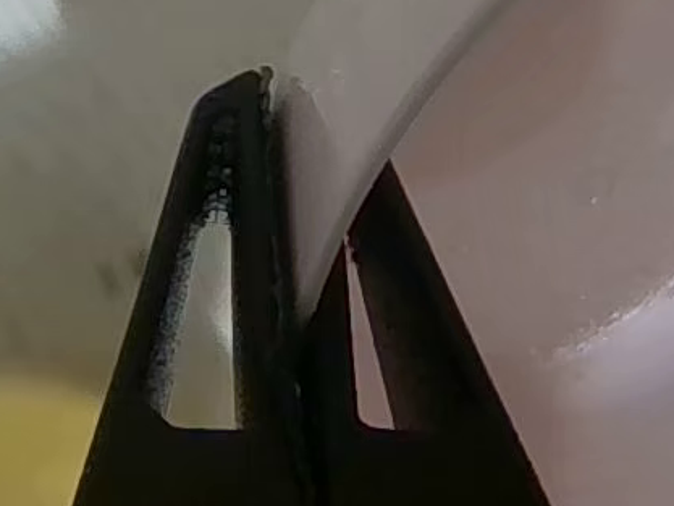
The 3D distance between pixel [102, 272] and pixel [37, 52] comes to 6 centimetres.
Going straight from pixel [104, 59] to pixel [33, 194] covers 4 centimetres.
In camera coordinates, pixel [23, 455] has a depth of 26 centimetres.
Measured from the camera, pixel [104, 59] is 26 centimetres away.
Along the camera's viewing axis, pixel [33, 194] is 26 centimetres out.
